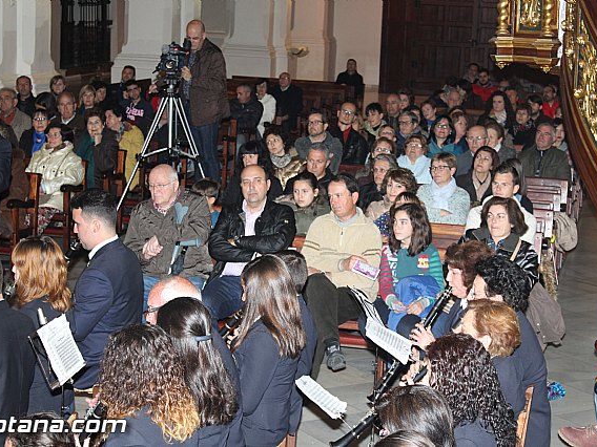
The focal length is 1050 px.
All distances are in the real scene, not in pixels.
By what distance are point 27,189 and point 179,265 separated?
2.38 meters

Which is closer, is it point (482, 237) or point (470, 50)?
point (482, 237)

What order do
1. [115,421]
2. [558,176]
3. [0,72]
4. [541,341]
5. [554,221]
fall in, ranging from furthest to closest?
[0,72]
[558,176]
[554,221]
[541,341]
[115,421]

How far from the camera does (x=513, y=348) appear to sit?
4.46 metres

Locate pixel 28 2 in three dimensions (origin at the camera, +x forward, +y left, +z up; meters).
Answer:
(13.73, 3.52, 2.89)

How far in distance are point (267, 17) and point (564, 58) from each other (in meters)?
13.4

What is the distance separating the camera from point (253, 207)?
724 centimetres

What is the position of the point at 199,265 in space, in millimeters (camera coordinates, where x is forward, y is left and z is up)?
(7368, 698, -299)

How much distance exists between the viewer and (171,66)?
34.1ft

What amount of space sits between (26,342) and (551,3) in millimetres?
5733

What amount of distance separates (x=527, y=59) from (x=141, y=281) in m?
4.45

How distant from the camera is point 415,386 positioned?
343cm

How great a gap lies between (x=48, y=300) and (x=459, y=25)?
21.0 m

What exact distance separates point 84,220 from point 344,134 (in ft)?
22.8

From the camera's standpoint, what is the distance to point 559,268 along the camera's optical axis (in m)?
10.1

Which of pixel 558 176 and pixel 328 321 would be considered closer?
pixel 328 321

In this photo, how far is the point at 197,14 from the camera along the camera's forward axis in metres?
17.2

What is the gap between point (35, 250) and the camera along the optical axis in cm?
498

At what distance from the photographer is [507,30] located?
866 cm

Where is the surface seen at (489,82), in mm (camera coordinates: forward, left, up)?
(20630, -3760, 2786)

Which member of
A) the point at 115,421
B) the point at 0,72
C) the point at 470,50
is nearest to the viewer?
the point at 115,421

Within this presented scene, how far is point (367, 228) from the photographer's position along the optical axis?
7130 millimetres

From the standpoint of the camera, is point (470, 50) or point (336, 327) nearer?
point (336, 327)
